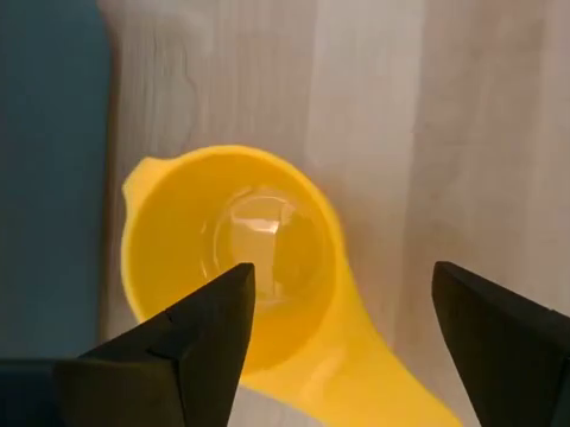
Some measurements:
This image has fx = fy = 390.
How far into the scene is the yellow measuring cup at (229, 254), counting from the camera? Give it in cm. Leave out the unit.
17.1
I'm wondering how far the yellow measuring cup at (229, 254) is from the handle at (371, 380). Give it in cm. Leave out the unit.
8.0
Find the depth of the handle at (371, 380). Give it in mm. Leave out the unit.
121
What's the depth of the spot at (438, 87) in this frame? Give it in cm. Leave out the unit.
15.4
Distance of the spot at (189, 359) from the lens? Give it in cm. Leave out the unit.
6.3
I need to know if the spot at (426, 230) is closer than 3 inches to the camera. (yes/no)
No
